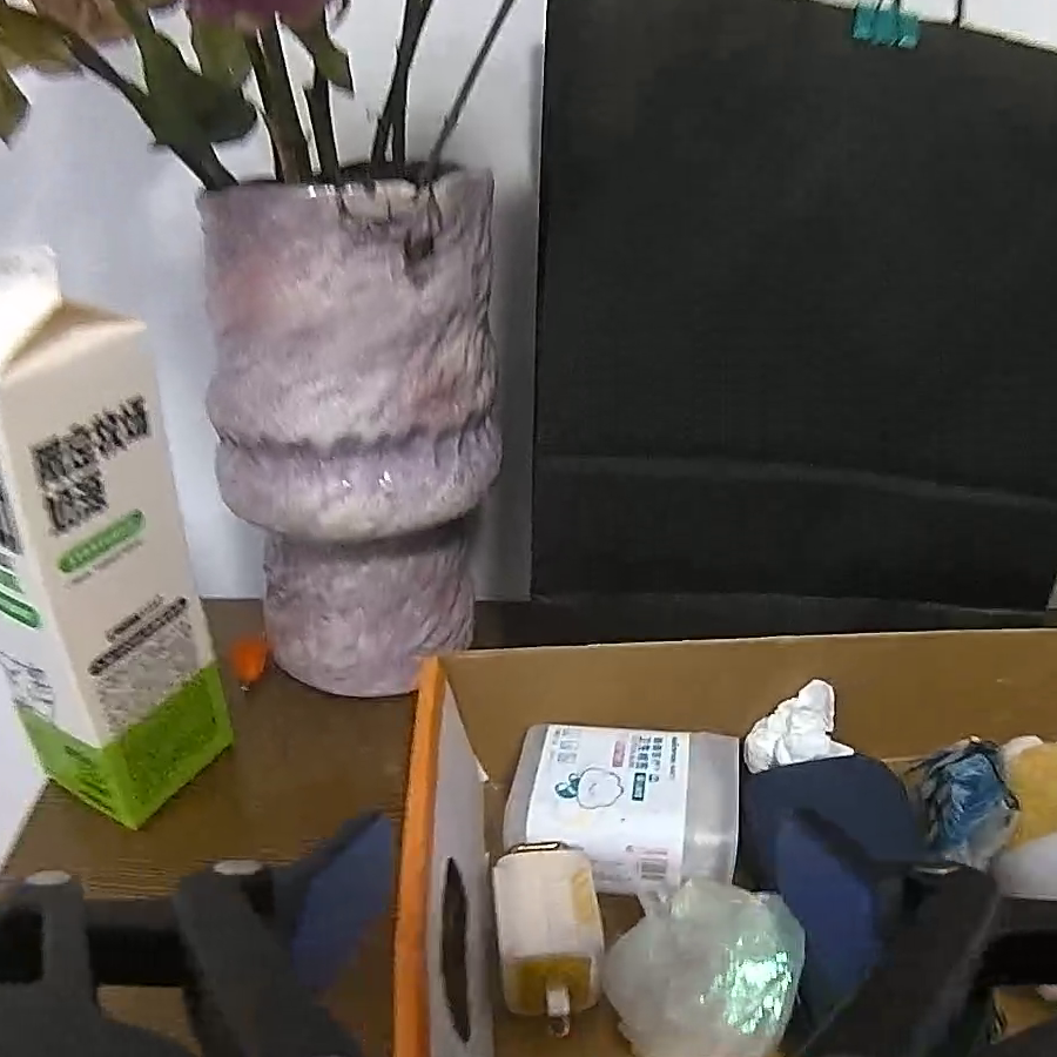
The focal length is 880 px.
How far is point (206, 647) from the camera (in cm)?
34.8
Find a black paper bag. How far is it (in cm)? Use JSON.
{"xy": [834, 317], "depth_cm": 32.6}
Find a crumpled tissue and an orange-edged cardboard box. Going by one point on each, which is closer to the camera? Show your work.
Crumpled tissue: pixel (793, 722), depth ≈ 35.2 cm
Orange-edged cardboard box: pixel (423, 763), depth ≈ 27.8 cm
Compare the depths: 27.8 < 35.2
Closer to the camera: orange-edged cardboard box
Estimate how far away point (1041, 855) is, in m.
0.283
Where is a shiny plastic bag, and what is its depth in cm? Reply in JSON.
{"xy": [705, 969], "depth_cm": 23.6}
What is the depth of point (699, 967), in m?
0.237
